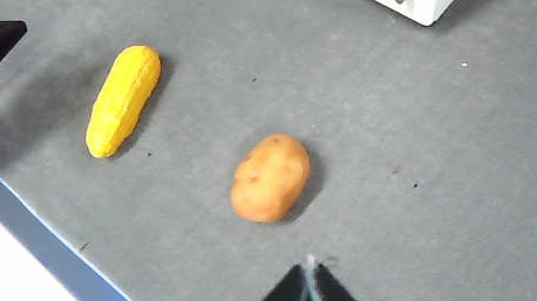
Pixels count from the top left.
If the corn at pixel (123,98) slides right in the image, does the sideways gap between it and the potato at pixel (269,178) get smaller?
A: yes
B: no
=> A
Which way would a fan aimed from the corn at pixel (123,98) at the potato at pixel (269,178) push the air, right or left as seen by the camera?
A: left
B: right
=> B
